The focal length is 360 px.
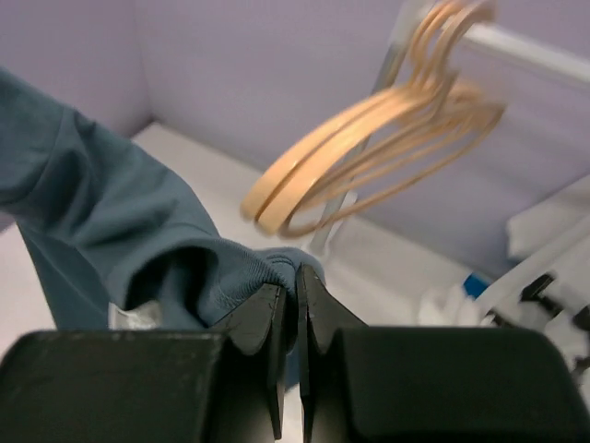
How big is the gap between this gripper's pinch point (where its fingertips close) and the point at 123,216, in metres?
0.091

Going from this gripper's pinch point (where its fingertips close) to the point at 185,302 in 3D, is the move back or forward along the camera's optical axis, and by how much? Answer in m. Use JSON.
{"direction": "forward", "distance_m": 0.021}

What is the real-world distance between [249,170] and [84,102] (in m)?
0.368

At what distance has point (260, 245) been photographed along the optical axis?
71.7 centimetres

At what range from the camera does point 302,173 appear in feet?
1.179

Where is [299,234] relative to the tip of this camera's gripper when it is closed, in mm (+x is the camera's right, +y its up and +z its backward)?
(9, 3, -283)

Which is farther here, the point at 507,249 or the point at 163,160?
the point at 163,160

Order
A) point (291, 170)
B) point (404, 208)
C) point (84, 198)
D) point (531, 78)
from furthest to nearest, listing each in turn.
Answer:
point (404, 208), point (531, 78), point (291, 170), point (84, 198)

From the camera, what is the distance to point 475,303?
636 millimetres

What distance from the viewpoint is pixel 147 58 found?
817mm

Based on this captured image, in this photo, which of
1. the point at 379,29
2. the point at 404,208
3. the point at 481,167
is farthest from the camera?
the point at 404,208

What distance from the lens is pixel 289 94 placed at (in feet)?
2.326

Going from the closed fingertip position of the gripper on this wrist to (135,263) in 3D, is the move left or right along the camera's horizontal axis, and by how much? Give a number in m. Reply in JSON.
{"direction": "left", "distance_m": 0.074}

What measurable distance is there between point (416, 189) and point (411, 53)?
0.395 meters

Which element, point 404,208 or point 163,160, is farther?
point 163,160

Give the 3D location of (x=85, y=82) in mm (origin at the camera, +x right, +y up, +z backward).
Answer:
(-415, 276, -722)

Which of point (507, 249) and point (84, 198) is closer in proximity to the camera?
point (84, 198)

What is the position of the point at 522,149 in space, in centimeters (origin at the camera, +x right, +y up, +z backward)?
(36.9, 11.3, -57.5)

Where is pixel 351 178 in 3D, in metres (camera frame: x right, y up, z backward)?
(0.074, 0.051, -0.453)

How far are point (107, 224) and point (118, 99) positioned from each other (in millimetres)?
760

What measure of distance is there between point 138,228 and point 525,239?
654 mm

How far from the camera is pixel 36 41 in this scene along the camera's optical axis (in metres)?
0.600

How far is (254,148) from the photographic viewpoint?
2.787 feet

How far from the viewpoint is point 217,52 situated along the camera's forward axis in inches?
28.34

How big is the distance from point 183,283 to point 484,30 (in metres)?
0.348

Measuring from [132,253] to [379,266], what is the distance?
1.992 ft

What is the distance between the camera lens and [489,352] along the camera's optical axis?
33 millimetres
